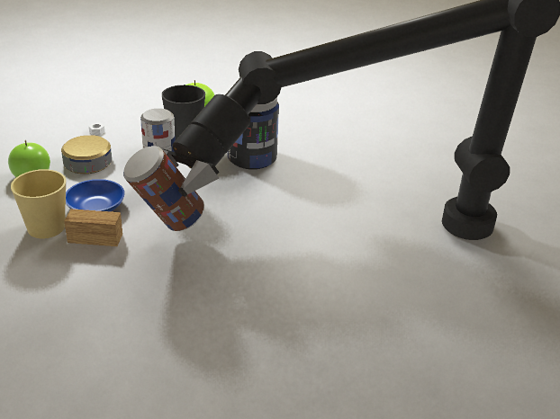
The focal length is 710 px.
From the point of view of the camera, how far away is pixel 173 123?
112.4 cm

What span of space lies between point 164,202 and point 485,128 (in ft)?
1.536

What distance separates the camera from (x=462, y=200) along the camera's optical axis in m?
1.090

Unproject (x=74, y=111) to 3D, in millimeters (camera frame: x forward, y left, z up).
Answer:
(1408, 415, 197)

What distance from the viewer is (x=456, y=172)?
1270 millimetres

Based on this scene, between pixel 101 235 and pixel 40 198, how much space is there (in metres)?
0.103

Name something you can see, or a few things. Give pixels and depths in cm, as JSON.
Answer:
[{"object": "block", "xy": [94, 227], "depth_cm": 103.4}, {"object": "cup", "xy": [41, 209], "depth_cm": 102.1}, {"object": "bowl", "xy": [94, 195], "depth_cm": 115.3}, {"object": "can", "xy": [163, 188], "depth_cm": 97.6}]

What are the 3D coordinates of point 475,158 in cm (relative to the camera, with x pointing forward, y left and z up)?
(103.4, -28.4, 7.4)

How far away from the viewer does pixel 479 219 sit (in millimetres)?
1087

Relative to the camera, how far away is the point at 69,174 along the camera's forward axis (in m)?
1.211

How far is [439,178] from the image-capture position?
125.0 centimetres

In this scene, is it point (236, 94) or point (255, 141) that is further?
point (255, 141)

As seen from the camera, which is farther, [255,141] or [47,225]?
[255,141]

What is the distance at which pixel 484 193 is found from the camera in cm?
107.0

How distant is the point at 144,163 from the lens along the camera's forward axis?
0.972 meters

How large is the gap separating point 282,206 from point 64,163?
1.283ft

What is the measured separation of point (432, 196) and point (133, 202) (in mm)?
499

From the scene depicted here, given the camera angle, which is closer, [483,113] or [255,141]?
[483,113]
